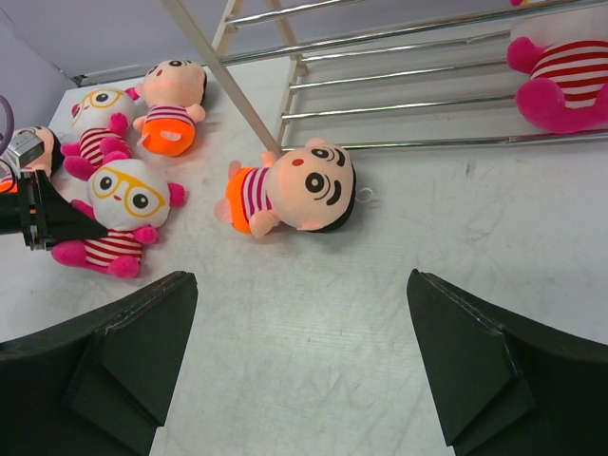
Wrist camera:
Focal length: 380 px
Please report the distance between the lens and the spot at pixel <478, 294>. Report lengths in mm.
about 389mm

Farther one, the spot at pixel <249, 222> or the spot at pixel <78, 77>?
the spot at pixel <78, 77>

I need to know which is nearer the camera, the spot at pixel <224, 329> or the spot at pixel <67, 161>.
the spot at pixel <224, 329>

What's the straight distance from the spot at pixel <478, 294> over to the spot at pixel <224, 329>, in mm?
about 302mm

